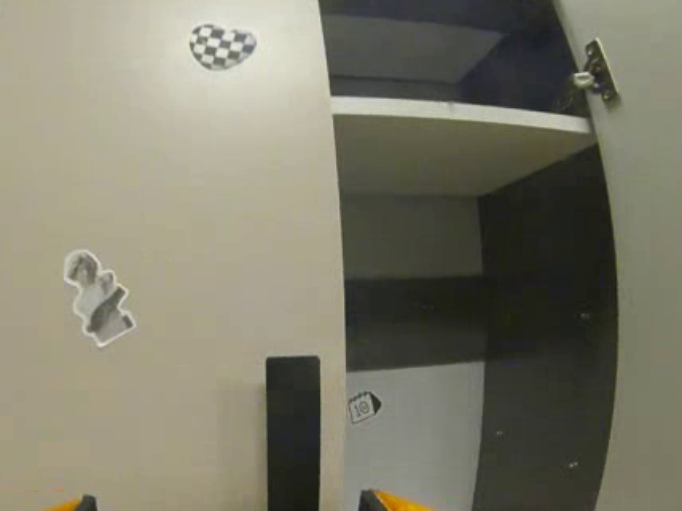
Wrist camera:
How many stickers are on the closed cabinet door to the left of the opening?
Two
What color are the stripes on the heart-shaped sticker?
The heart-shaped sticker has no stripes; it has a black-and-white checkered pattern.
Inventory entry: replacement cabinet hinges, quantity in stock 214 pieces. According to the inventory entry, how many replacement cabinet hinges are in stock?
There are 214 pieces in stock.
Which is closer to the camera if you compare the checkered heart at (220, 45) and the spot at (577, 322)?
The checkered heart at (220, 45), it seems.
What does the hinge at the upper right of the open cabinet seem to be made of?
Metal
